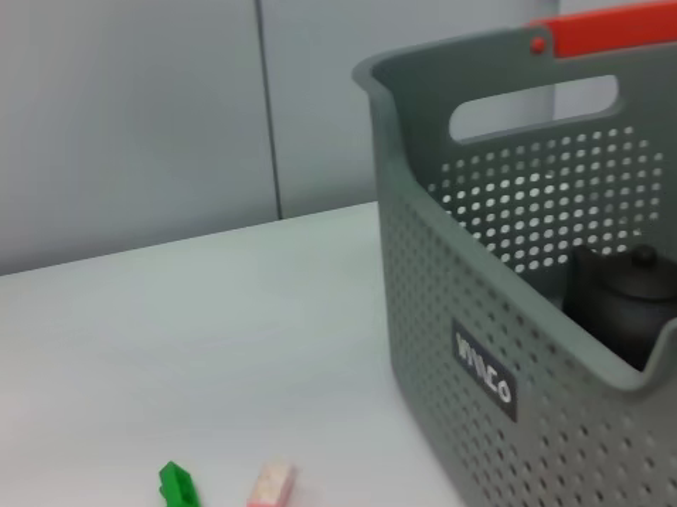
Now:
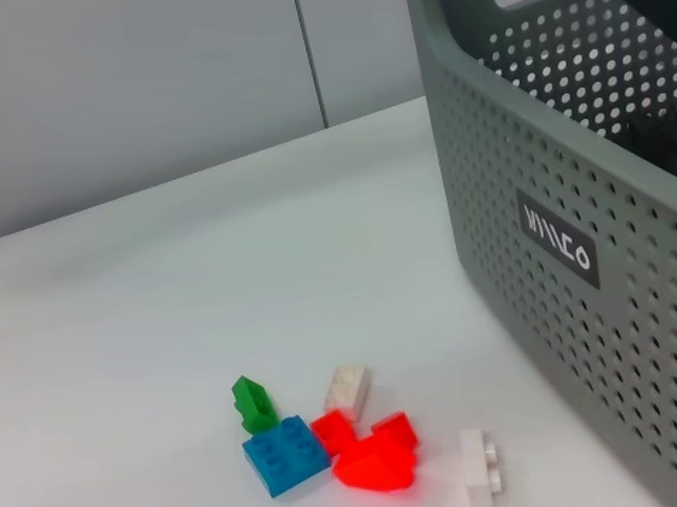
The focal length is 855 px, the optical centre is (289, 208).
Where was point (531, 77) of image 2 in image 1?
[476, 206]
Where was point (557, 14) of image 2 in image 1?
[505, 153]
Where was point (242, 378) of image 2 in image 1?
[171, 463]
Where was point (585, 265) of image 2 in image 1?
[506, 398]
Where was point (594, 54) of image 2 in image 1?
[534, 192]
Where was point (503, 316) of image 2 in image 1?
[427, 431]
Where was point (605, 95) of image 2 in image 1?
[541, 231]
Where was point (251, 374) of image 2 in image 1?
[179, 460]
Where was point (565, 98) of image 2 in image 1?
[505, 229]
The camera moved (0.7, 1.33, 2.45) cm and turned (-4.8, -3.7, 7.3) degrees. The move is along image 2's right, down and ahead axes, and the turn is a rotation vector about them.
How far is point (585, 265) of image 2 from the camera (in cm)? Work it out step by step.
In image 1: (506, 398)
Lens distortion: small
With the camera's turn undone = (506, 398) rotated by (4.8, 3.7, -7.3) degrees = (580, 295)
Parallax in y = 295 − 265 = 30 px
Pixels from centre = 295 − 208 = 87 px
Depth = (focal length × move down − pixels from centre × move ahead) / parallax = (855 × 1.33 − 87 × 2.45) / 30 = (1137.15 − 213.15) / 30 = 924 / 30 = 30.8 cm
